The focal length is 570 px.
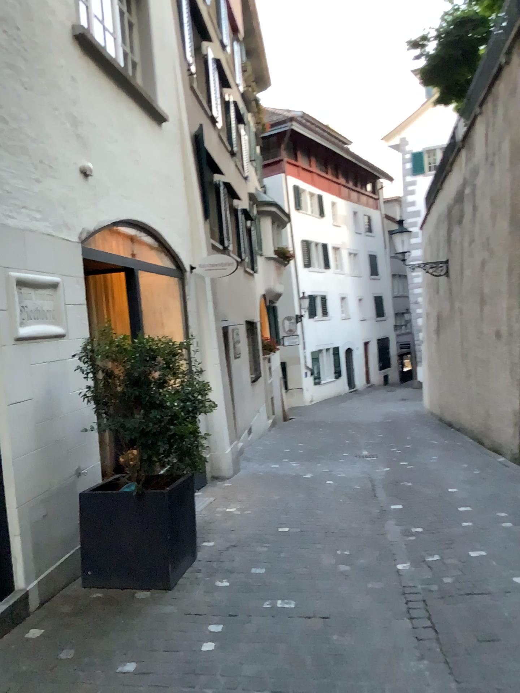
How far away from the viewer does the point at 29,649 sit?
112 inches

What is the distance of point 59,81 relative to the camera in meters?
4.11

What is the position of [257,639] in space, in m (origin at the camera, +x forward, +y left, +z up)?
(2.87, 0.01, -1.50)

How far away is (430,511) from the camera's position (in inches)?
191

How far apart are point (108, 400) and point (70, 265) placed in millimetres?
1059

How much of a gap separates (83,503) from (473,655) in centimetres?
242

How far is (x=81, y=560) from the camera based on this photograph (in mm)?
3727

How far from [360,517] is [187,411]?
6.48 feet

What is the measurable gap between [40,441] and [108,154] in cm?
257

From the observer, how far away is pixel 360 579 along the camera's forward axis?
11.7 feet

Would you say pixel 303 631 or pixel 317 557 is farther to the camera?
pixel 317 557

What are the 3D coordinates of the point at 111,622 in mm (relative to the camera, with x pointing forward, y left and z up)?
(3131, 805, -1546)

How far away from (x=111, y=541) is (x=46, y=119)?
9.22 ft

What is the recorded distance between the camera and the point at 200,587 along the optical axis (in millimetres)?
3588

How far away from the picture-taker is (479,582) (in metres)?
3.38

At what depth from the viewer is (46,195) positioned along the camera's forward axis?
378cm

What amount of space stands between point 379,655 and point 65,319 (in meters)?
2.79

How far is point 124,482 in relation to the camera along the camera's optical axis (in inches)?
148

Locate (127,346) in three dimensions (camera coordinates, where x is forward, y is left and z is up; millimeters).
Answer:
(3586, 821, -47)
